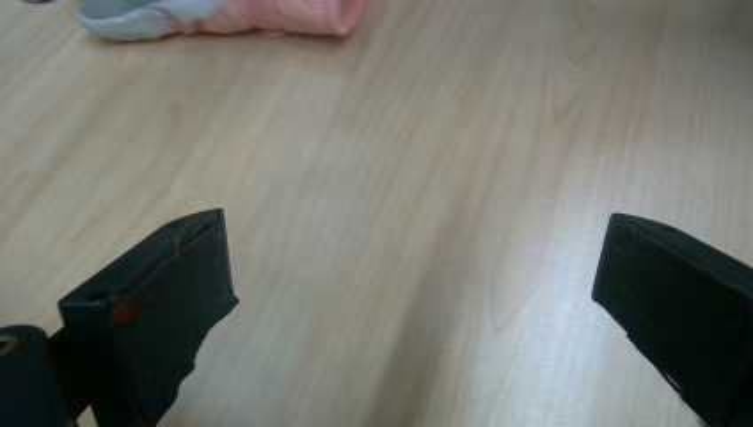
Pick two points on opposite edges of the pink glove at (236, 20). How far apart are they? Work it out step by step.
Real size ≈ 18.2 cm
Edge pixels: (80, 20), (357, 20)
Size in the image = 357 − 80 = 277 px
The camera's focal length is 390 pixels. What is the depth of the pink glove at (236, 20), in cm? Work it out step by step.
Depth = focal length × real size ÷ size in the image = 390 × 18.2 ÷ 277 = 25.6 cm
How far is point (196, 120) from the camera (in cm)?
23.8
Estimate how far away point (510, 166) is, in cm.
21.3
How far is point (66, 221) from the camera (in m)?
0.216
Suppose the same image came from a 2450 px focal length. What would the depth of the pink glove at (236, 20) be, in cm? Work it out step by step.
Depth = focal length × real size ÷ size in the image = 2450 × 18.2 ÷ 277 = 161.0 cm
